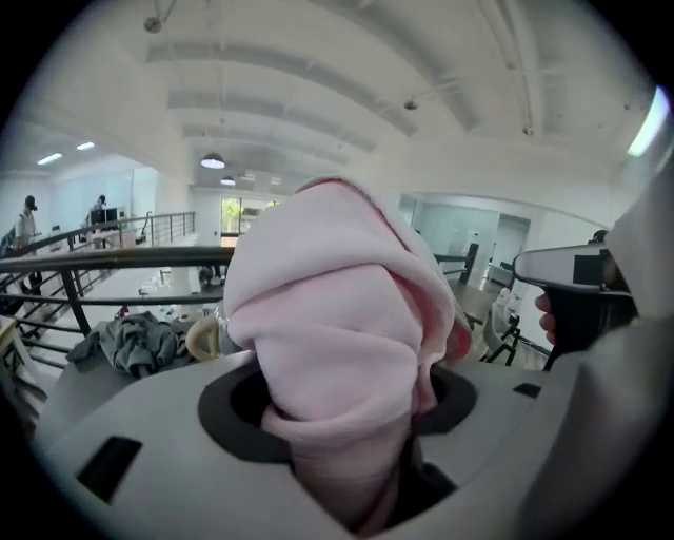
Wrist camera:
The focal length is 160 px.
(1) What is the depth value of pixel x=286, y=123? Round it.
Solution: Approximately 3.0m.
(2) Give the depth of pixel x=390, y=153 relative to the camera. Round it.
Solution: Maybe 3.7m.
(3) Need the farther of pixel x=202, y=345 and the pink garment located at x=337, y=317 from the camera.
Solution: It's pixel x=202, y=345.
(4) Is the camera more than 0.1m away from pixel x=369, y=368?
Solution: No
(5) I want to know how far pixel x=229, y=148 is from the camera. Round it.
Solution: Roughly 3.6m from the viewpoint.
(6) What's farther from the viewpoint: pixel x=323, y=310 or pixel x=349, y=126?
Solution: Pixel x=349, y=126 is more distant.
(7) What's the as-the-crow-flies distance from pixel x=286, y=123 to the pink garment located at x=337, y=317? Round it.
Solution: 4.8m or so.
(8) Can you estimate how far pixel x=202, y=345 is from pixel x=390, y=153? Round it.
Solution: Around 5.1m.
